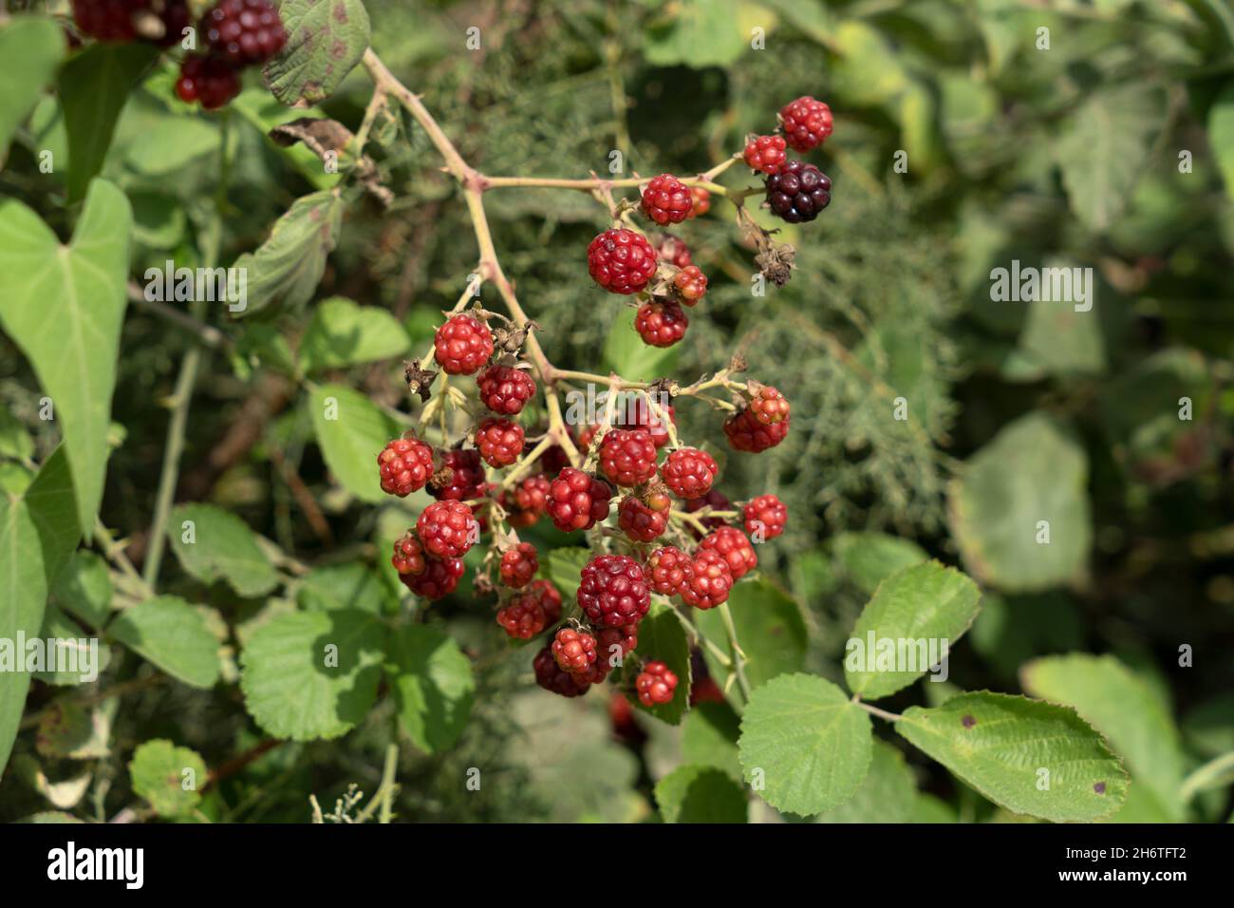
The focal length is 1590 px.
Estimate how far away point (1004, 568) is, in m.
0.49
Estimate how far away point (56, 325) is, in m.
0.26
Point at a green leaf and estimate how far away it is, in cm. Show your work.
Pixel: (1022, 755)
Endpoints: (904, 713), (1126, 792)
Span in pixels = √((1126 − 904)² + (792 − 713)²) = 236 px
Real span ≈ 4.9 cm
Depth = focal length × real span ÷ span in pixels = 1590 × 4.9 ÷ 236 = 33.0 cm
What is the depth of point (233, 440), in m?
0.47
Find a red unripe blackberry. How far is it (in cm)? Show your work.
Pixel: (613, 591)
Endpoints: (597, 556), (627, 623)
Span in pixels = √((627 − 597)² + (623 − 556)²) = 73 px
Real span ≈ 1.3 cm
Depth = focal length × real span ÷ span in pixels = 1590 × 1.3 ÷ 73 = 28.3 cm
